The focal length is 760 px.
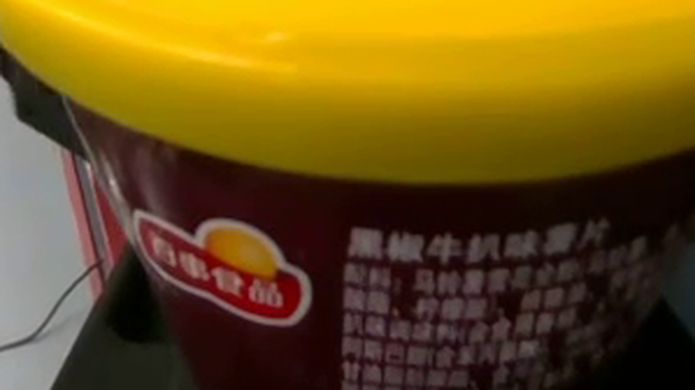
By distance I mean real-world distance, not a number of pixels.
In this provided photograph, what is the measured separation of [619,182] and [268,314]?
2.7 cm

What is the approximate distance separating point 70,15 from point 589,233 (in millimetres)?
36

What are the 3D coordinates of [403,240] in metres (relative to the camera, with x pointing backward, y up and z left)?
(-0.050, -0.003, -0.004)

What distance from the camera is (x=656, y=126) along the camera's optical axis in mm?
45

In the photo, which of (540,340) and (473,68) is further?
(540,340)

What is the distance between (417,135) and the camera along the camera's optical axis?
0.042 m

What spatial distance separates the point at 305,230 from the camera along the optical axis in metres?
0.050

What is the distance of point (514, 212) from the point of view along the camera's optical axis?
4.9cm

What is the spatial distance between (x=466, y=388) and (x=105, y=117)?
3.6cm

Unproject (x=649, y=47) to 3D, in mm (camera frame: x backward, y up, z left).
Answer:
(-42, 8, -17)

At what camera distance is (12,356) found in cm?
135.1

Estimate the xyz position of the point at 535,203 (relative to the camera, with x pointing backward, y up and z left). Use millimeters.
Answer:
(-48, 0, -12)

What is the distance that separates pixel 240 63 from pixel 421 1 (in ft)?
0.036

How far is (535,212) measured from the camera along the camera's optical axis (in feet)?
0.160

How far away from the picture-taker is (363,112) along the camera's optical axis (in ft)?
0.136

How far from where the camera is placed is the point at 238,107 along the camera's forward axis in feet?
0.139

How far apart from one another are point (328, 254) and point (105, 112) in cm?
1.7

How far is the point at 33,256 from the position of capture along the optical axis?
1.486m

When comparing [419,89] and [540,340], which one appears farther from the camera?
[540,340]
